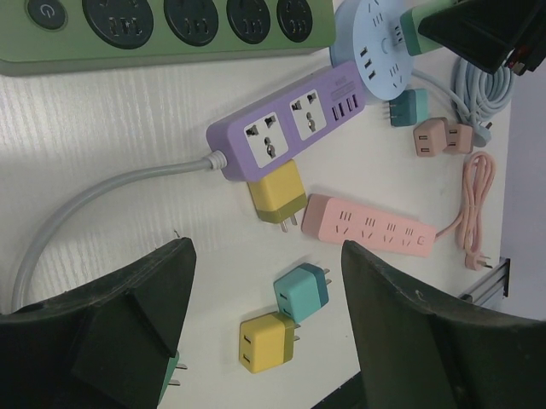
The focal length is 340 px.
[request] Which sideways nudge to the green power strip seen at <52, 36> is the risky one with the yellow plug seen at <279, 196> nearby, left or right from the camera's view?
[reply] right
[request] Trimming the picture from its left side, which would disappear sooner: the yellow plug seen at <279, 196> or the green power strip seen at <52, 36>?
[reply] the green power strip
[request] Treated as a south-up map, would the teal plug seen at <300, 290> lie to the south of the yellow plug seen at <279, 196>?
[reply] no
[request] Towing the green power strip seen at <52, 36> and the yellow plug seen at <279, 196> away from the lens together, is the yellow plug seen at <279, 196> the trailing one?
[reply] no
